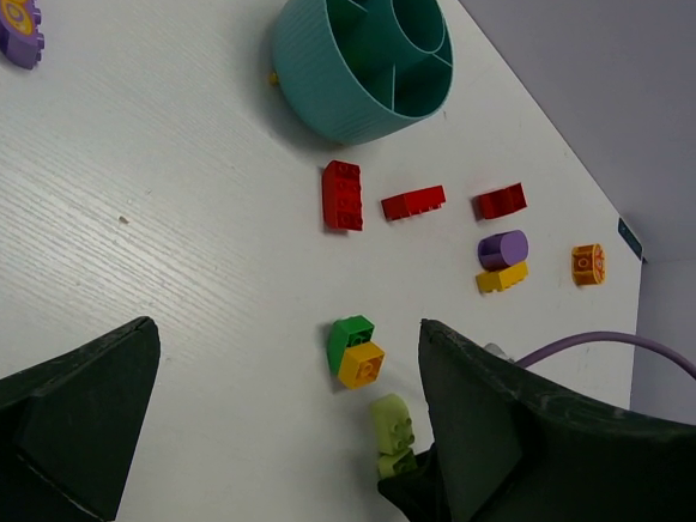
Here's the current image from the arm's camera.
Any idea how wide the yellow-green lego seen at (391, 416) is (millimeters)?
Approximately 36 mm.
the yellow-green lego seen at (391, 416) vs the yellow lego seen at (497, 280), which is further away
The yellow lego is further away.
